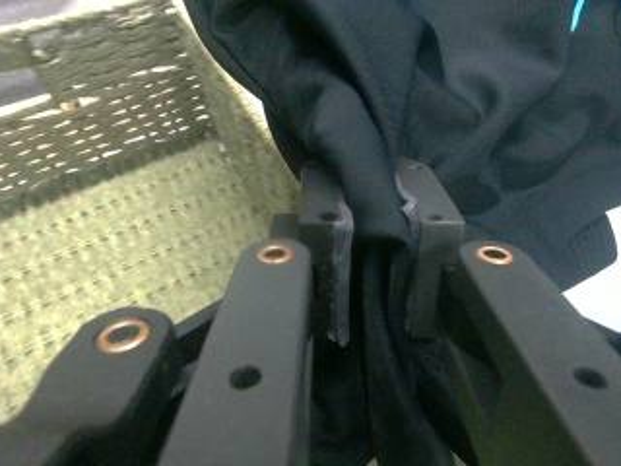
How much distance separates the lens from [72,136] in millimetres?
285

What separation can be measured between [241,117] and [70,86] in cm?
10.7

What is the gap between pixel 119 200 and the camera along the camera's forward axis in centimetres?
30.4

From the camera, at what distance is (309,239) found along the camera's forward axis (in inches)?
3.42

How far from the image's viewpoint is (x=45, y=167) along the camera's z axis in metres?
0.296

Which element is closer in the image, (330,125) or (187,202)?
(330,125)

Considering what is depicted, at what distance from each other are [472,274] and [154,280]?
24.3 cm

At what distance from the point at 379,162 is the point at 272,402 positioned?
6.3cm

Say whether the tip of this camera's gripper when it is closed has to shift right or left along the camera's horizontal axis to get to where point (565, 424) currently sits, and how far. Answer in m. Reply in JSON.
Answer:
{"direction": "right", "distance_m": 0.018}

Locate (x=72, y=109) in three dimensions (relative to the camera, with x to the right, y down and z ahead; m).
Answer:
(-0.147, -0.076, 0.268)

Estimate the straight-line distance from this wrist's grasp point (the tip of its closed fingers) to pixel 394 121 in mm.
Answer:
27

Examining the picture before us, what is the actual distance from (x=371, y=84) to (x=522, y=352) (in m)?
0.072

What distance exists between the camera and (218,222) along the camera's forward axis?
0.980ft

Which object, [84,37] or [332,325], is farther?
[84,37]

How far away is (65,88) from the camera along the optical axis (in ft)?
0.835

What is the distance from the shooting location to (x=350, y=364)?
93 millimetres

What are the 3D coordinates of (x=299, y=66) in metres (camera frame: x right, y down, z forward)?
(-0.003, -0.042, 0.108)

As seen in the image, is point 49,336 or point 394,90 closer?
point 394,90

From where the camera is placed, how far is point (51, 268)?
10.98 inches

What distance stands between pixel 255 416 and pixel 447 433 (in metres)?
0.050

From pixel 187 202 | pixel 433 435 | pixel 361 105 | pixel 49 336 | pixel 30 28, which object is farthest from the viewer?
pixel 187 202

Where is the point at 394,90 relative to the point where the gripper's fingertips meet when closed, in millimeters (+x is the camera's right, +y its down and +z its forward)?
(11, -32, 1)

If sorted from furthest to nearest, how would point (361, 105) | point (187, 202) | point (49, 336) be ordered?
point (187, 202), point (49, 336), point (361, 105)

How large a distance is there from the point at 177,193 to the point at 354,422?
0.251 meters

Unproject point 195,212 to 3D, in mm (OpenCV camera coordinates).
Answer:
(-81, -14, 302)

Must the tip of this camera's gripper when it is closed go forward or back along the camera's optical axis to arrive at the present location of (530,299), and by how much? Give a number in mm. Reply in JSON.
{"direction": "back", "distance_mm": 41}

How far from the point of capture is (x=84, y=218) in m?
0.297
